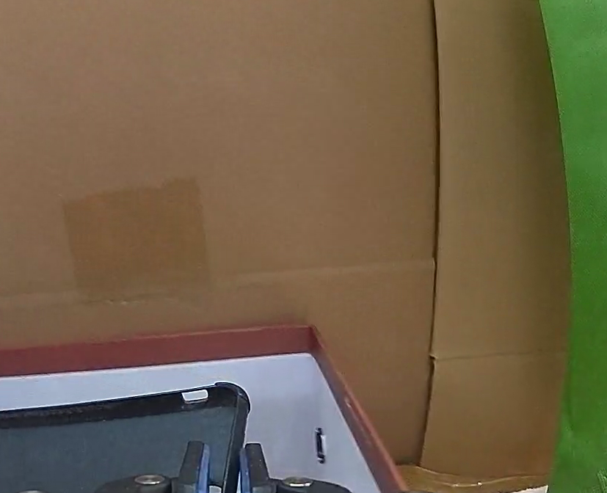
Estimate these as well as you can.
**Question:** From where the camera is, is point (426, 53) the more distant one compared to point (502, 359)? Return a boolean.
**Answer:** False

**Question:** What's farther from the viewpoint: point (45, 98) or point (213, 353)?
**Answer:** Point (213, 353)

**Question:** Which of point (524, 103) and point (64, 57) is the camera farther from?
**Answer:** Point (524, 103)

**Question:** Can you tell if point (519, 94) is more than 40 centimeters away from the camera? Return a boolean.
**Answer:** False

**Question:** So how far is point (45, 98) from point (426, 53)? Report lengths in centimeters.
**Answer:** About 19.5 centimeters

